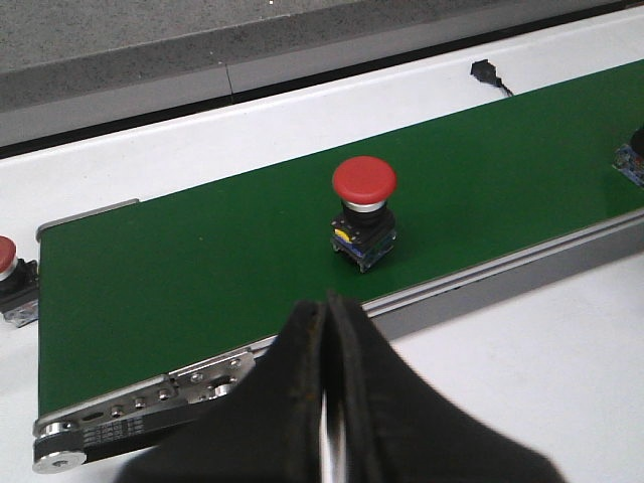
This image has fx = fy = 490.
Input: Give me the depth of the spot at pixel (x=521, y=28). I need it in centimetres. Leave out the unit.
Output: 64.1
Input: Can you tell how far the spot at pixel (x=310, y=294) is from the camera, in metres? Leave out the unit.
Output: 0.334
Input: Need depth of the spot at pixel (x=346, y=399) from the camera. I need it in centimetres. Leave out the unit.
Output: 8.4
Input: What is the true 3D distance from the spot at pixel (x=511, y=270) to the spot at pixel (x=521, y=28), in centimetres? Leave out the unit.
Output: 41.4
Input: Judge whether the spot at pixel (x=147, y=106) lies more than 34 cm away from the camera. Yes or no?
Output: yes
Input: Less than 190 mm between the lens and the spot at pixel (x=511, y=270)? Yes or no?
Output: no
